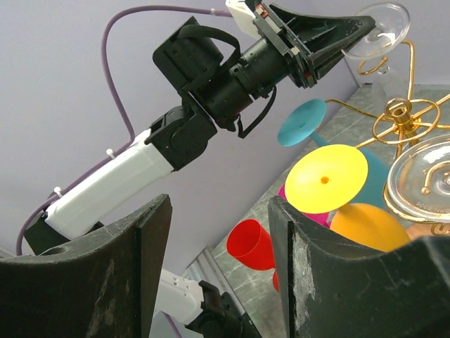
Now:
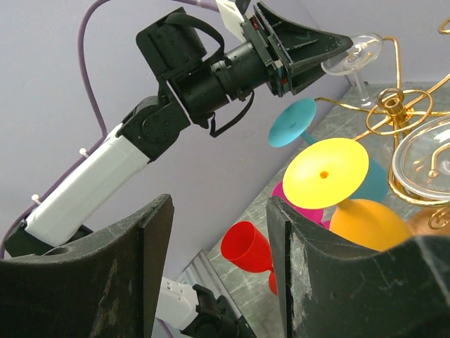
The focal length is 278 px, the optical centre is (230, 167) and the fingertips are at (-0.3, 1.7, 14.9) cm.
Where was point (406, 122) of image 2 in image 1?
[413, 132]
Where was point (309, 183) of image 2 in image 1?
[310, 187]
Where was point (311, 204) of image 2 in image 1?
[311, 208]
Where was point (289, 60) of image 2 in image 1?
[308, 52]
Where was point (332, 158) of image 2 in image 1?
[333, 164]
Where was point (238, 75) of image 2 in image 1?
[256, 72]
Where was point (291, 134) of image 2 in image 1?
[300, 133]
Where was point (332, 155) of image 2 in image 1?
[334, 162]
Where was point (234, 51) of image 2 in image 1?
[250, 49]
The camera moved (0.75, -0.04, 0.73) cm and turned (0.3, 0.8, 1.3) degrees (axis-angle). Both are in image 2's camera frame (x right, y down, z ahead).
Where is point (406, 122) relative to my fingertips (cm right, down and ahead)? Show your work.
In image 1: (413, 132)
Lens distortion: small
Corrected for the turn = (413, 132) rotated by (-0.3, -0.8, -1.3) degrees = (407, 130)
Parallax in y = 130 − 122 = 8 px, too small to triangulate
Estimated depth ≈ 25.0 cm
Right of the camera ≈ 16.0 cm
Down from the camera ≈ -4.0 cm
From the fingertips = (right, down, depth) − fingertips = (16.0, -4.0, 25.0) − (-0.3, 1.7, 14.9) = (16.3, -5.7, 10.1) cm
Between the fingers? no
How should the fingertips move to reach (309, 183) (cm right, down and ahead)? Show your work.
In image 1: (310, 187)
Lens distortion: small
Corrected for the turn = (310, 187) rotated by (-0.3, -0.8, -1.3) degrees = (306, 187)
Parallax in y = 187 − 183 = 4 px, too small to triangulate
Estimated depth ≈ 23.9 cm
Right of the camera = (x − centre x) × depth ÷ focal length = (309 − 230) × 23.9 ÷ 278 = 6.8 cm
Down from the camera = (y − centre y) × depth ÷ focal length = (183 − 167) × 23.9 ÷ 278 = 1.4 cm
From the fingertips = (right, down, depth) − fingertips = (6.8, 1.4, 23.9) − (-0.3, 1.7, 14.9) = (7.1, -0.3, 9.0) cm
Between the fingers? no
